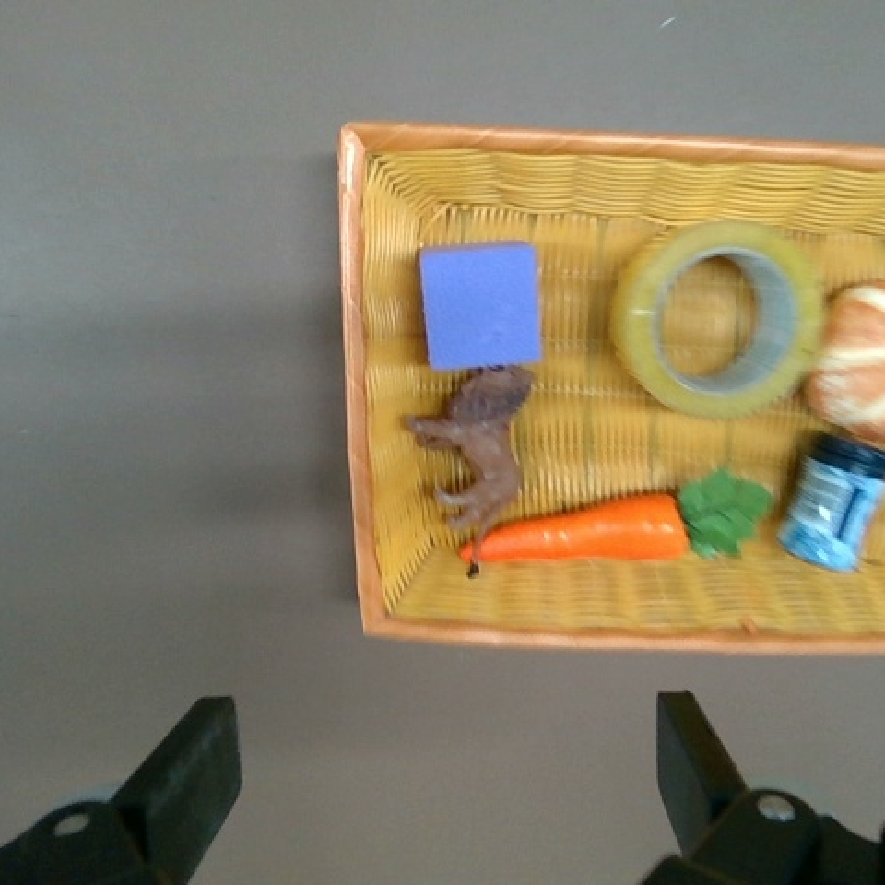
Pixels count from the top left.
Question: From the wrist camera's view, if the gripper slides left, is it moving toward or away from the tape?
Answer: Away from.

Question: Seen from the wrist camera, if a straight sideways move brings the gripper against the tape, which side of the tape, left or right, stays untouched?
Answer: Right.

